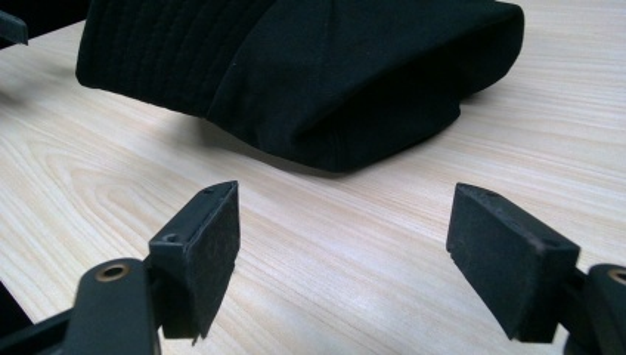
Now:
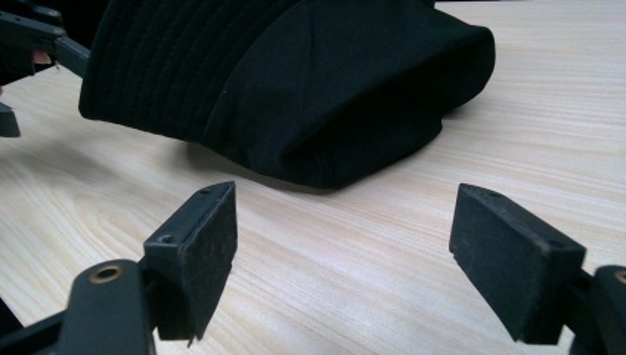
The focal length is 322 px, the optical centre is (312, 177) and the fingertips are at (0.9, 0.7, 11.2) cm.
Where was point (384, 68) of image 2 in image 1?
[408, 45]
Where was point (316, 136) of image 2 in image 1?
[331, 116]
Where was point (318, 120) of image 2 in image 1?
[335, 98]
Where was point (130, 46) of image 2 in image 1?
[132, 8]
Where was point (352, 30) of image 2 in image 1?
[376, 2]
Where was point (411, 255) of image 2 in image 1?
[426, 245]
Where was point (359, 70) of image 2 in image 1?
[381, 46]
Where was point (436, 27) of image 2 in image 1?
[466, 2]
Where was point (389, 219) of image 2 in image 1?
[402, 207]
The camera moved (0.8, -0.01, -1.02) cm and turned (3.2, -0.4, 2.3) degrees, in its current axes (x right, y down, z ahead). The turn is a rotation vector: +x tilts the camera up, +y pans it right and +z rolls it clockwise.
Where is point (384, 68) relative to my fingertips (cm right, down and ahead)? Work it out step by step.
Same point in image 1: (408, 45)
Lens distortion: small
Corrected for the turn = (408, 45) rotated by (-3.2, 0.4, -2.3) degrees = (403, 62)
Parallax in x = 403 − 384 = 19 px
Pixels from centre = 403 − 312 = 91 px
Depth = (focal length × move right − pixels from centre × move ahead) / parallax = (322 × 0.8 − 91 × (-1.02)) / 19 = (257.6 − (-92.82)) / 19 = 350.42 / 19 = 18.4 cm
Right of the camera = (x − centre x) × depth / focal length = (384 − 312) × 18.4 / 322 = 4.1 cm
Down from the camera = (y − centre y) × depth / focal length = (68 − 177) × 18.4 / 322 = -6.2 cm
Offset = (right, down, depth) − fingertips = (4.1, -6.2, 18.4) − (0.9, 0.7, 11.2) = (3.2, -6.9, 7.2) cm
Between the fingers? no
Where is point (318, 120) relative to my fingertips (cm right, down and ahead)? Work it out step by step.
Same point in image 1: (335, 98)
Lens distortion: small
Corrected for the turn = (335, 98) rotated by (-3.2, 0.4, -2.3) degrees = (334, 116)
Parallax in x = 334 − 318 = 16 px
Pixels from centre = 334 − 312 = 22 px
Depth = (focal length × move right − pixels from centre × move ahead) / parallax = (322 × 0.8 − 22 × (-1.02)) / 16 = (257.6 − (-22.44)) / 16 = 280.04 / 16 = 17.5 cm
Right of the camera = (x − centre x) × depth / focal length = (318 − 312) × 17.5 / 322 = 0.3 cm
Down from the camera = (y − centre y) × depth / focal length = (120 − 177) × 17.5 / 322 = -3.1 cm
Offset = (right, down, depth) − fingertips = (0.3, -3.1, 17.5) − (0.9, 0.7, 11.2) = (-0.6, -3.8, 6.3) cm
Between the fingers? no
